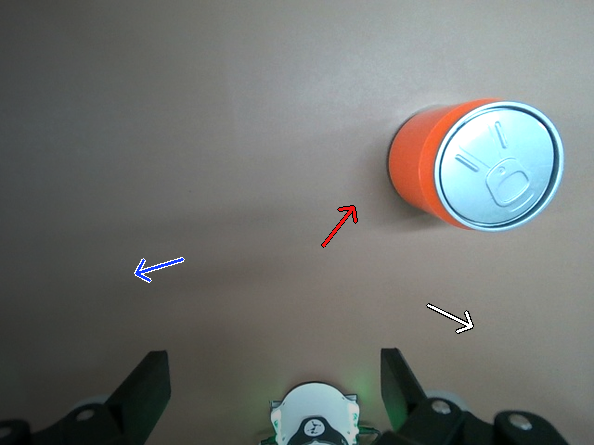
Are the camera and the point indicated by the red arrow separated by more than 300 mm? yes
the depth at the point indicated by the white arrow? Approximately 727 mm.
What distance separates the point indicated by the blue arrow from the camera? Roughly 697 mm.
